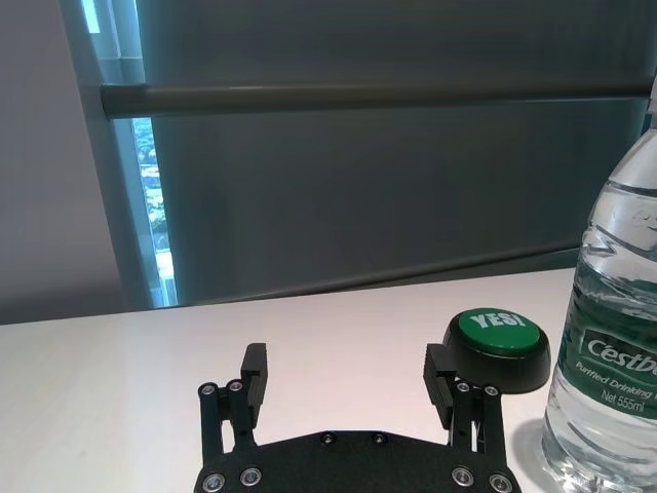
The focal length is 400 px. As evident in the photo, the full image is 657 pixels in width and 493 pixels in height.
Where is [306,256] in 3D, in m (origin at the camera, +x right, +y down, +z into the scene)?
(-0.044, 0.024, 0.949)

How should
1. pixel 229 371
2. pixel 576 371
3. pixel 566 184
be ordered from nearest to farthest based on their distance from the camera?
1. pixel 576 371
2. pixel 229 371
3. pixel 566 184

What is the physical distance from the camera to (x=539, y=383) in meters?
0.311

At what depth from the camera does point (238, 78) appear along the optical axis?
0.789 meters

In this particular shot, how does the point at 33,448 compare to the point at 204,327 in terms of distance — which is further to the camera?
the point at 204,327

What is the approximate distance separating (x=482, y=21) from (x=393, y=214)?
475 millimetres

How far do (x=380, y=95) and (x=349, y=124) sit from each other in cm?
20.9

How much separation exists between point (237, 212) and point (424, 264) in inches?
17.70

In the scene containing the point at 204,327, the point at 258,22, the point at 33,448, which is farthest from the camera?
the point at 258,22

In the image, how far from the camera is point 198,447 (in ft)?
0.880

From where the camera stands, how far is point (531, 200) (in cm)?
106.7

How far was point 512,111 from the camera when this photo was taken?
0.966m

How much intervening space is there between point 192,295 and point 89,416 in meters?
0.632

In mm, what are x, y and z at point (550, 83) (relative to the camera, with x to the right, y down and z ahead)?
(464, -333, 819)

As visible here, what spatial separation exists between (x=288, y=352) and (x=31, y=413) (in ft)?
0.666

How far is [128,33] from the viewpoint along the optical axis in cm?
70.1

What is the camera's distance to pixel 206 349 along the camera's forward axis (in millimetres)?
375

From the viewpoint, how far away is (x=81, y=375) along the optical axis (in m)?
0.343

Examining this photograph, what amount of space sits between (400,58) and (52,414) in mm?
865

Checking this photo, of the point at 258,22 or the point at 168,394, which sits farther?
the point at 258,22

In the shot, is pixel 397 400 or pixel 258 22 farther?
pixel 258 22

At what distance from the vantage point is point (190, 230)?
0.869 metres

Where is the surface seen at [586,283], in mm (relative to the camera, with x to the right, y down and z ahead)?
(132, 19, 202)
